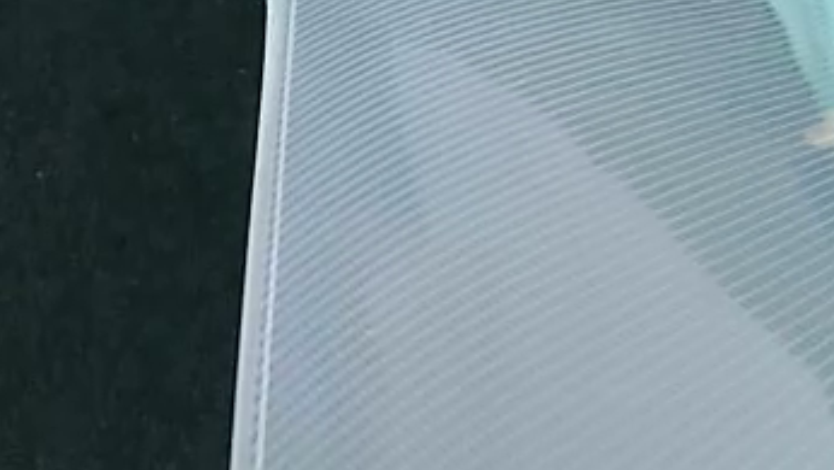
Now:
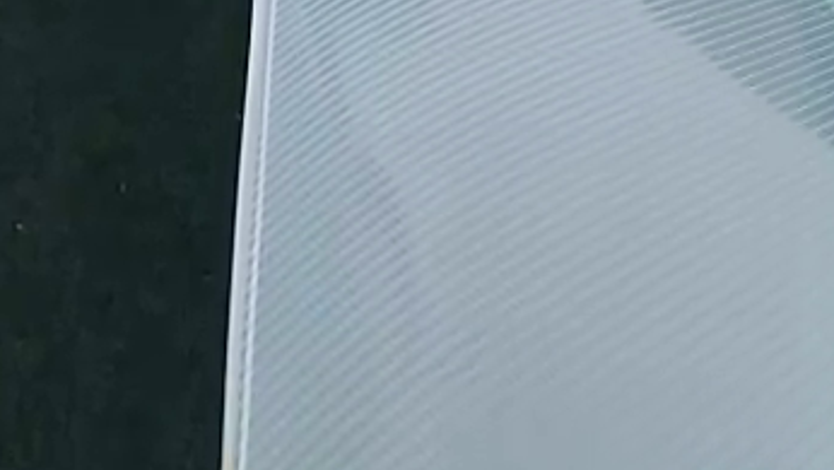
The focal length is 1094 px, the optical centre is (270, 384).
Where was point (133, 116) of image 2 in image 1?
[143, 69]
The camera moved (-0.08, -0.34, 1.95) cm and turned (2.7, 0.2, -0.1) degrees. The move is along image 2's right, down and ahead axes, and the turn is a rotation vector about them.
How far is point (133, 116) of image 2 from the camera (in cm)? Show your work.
Match in image 1: (143, 69)
Lens distortion: small
Corrected for the turn = (143, 69) rotated by (-2.7, -0.2, 0.1) degrees = (141, 124)
Shift in x = 141 - 133 = 8 px, too small to triangulate
Depth by eye ≈ 20.5 cm
